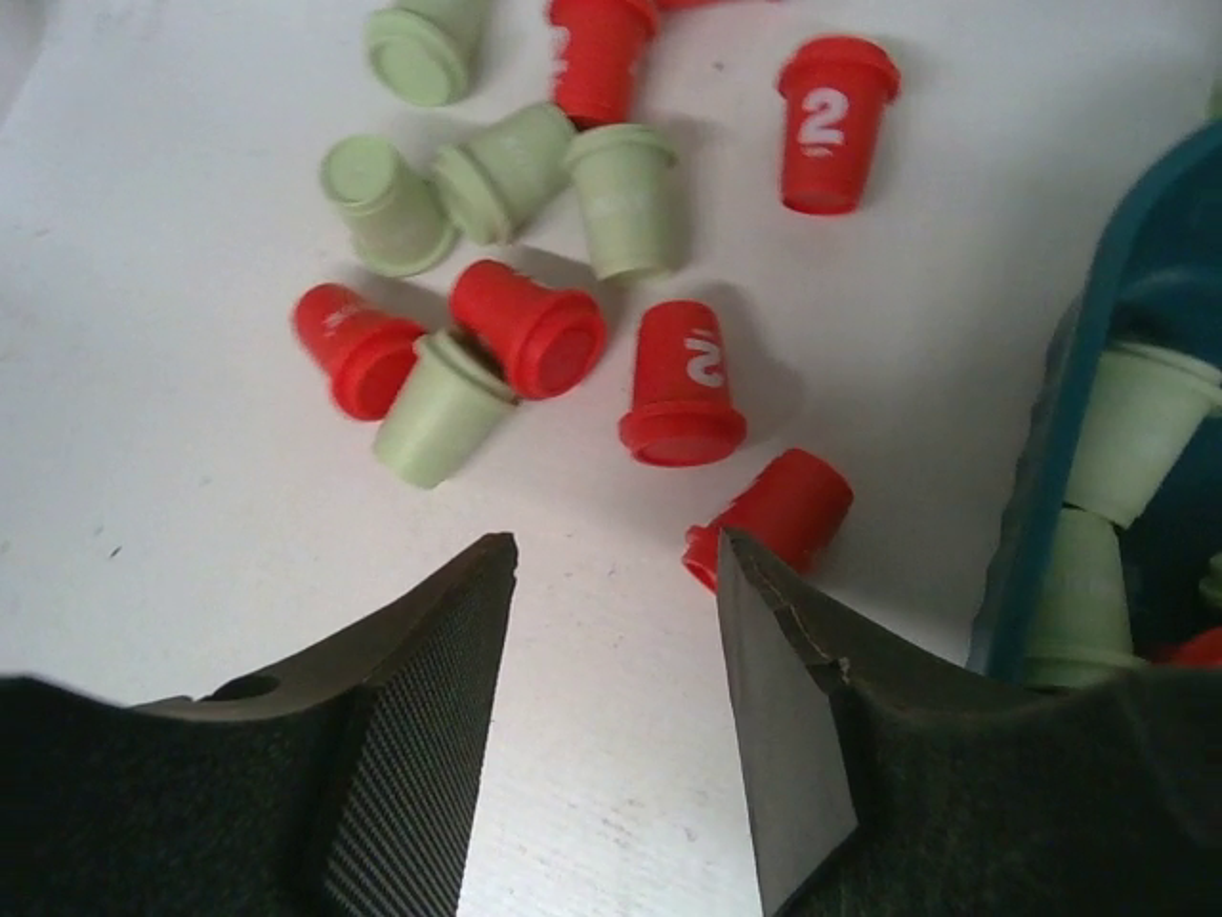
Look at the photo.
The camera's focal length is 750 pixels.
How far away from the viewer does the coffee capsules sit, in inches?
8.4
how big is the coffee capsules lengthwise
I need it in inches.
1.8
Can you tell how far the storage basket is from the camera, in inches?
8.2
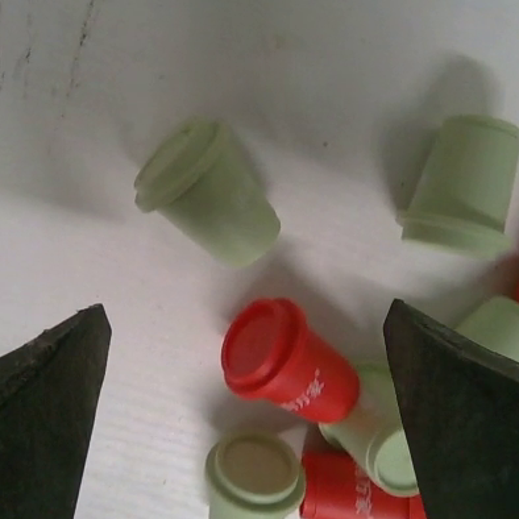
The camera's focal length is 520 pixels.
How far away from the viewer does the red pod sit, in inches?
6.3
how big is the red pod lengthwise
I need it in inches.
1.9
